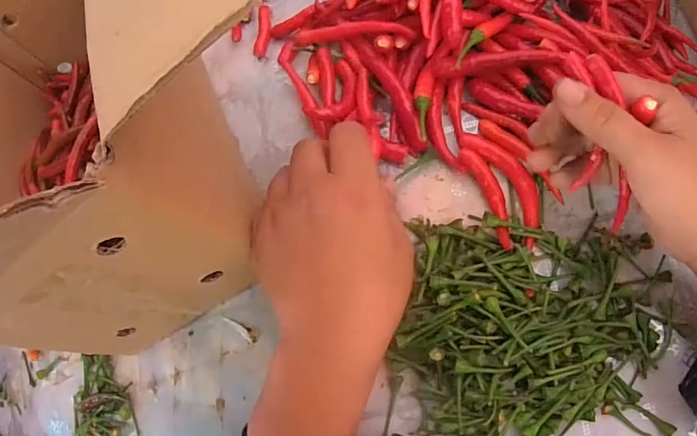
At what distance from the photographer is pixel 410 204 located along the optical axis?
30.6 centimetres

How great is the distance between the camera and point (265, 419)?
230mm

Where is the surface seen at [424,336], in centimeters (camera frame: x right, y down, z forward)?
(4.4, 6.9, 26.8)

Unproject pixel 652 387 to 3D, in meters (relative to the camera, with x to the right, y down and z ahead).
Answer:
(0.185, 0.104, 0.232)

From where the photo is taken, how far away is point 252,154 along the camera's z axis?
0.345 m

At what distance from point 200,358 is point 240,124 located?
177 millimetres

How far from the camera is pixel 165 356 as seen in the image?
32.3 cm

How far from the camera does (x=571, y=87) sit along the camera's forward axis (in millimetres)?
203

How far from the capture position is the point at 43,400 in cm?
34.5

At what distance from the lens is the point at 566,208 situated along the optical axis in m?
0.277

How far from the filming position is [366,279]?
0.233m

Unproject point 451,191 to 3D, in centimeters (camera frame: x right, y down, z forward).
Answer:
(6.6, -1.7, 29.9)

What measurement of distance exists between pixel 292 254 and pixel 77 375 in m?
0.253

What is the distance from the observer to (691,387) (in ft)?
0.629
